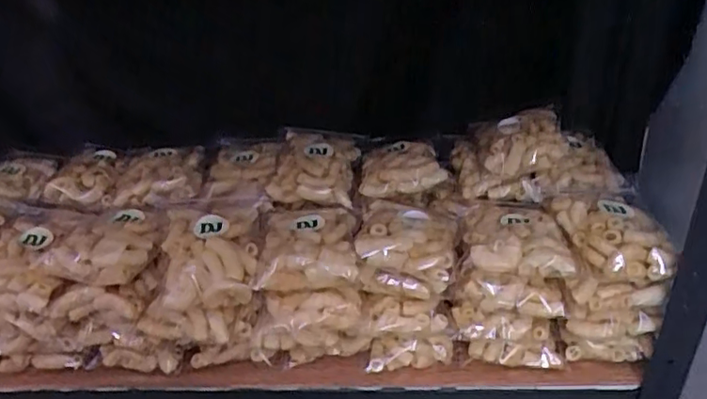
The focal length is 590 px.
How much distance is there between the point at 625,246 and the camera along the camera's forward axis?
0.452 m

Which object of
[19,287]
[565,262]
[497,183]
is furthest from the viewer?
[497,183]

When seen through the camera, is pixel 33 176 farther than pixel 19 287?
Yes

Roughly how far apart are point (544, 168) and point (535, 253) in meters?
0.124

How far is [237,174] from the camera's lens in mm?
615

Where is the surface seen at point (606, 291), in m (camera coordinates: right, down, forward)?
(0.201, 0.073, 0.469)

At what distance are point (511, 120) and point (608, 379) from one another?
0.859ft

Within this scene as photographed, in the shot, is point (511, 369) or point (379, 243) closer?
point (379, 243)

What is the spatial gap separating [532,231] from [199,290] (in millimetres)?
272

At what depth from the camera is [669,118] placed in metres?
0.735

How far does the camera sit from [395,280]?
1.595ft

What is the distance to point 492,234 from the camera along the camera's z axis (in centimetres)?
47.4

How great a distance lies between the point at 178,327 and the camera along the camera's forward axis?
48.7 cm

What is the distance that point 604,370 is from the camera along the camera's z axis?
516 millimetres

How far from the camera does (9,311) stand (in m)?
0.489

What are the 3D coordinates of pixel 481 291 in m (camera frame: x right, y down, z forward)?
(0.104, 0.075, 0.481)

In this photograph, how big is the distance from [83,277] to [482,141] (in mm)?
398

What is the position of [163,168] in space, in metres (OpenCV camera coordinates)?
(-0.194, -0.031, 0.602)

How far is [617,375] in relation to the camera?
1.681 feet

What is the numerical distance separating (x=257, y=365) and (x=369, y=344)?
0.337ft

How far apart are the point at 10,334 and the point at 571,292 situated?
47.8cm

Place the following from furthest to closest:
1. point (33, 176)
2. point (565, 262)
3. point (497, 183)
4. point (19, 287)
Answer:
point (33, 176), point (497, 183), point (19, 287), point (565, 262)

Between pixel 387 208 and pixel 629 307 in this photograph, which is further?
pixel 387 208
